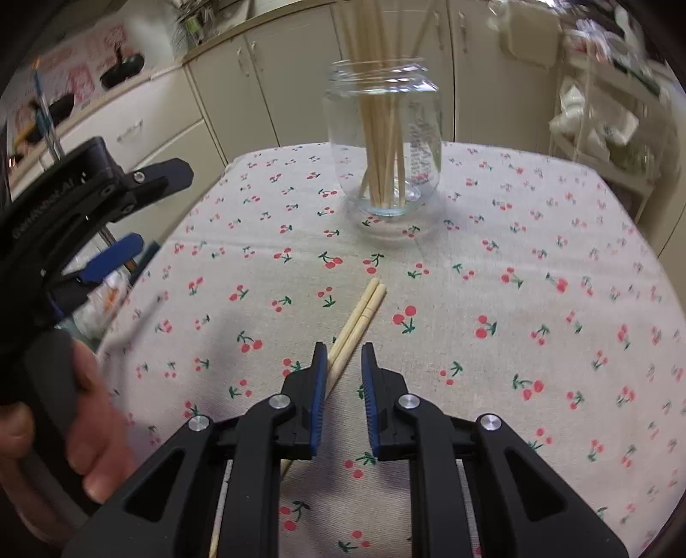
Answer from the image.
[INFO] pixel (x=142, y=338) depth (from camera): 0.160 metres
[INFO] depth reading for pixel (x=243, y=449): 0.056 metres
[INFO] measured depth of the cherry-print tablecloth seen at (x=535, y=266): 0.146 metres
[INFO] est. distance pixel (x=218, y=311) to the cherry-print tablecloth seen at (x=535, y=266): 0.222 metres
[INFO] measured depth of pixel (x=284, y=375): 0.133 metres
